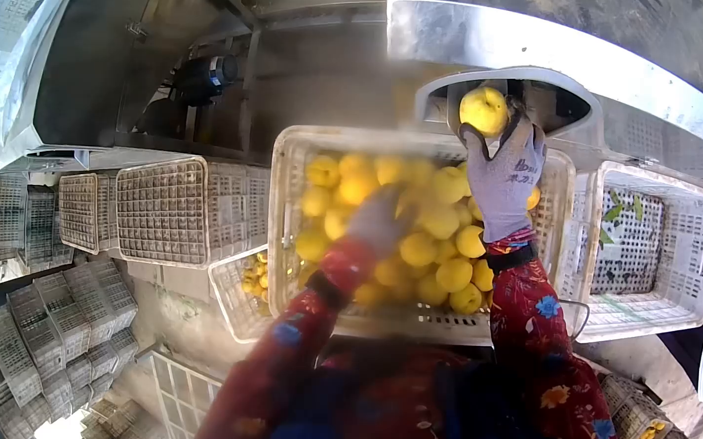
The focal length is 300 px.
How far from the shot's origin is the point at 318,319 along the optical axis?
1.200ft

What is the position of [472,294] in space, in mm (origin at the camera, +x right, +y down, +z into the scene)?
(237, 147, 550)

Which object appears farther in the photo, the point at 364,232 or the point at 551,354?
the point at 364,232

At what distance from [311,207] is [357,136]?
189mm

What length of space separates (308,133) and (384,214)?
197mm

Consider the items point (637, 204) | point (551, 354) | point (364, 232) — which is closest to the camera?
point (551, 354)

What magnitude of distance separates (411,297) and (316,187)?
301 mm

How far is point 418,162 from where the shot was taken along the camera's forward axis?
53.8cm

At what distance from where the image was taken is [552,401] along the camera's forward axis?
0.219 meters

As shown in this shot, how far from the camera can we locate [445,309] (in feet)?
1.988

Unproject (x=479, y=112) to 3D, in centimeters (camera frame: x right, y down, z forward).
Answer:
(14.6, -12.7, 31.7)

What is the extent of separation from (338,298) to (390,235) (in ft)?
0.369

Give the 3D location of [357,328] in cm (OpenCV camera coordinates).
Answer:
(0.9, 19.0, 50.4)

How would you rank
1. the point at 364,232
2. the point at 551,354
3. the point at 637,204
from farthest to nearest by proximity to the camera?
the point at 637,204
the point at 364,232
the point at 551,354

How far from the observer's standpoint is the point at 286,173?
542mm

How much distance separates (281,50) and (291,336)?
1.295m

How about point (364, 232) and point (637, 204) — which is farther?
point (637, 204)

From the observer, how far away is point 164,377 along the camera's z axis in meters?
1.915

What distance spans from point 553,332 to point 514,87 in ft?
0.986

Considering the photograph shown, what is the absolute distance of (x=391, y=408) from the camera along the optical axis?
0.261 m

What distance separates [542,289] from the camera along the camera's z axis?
0.295 m

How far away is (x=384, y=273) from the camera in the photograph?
58.6cm
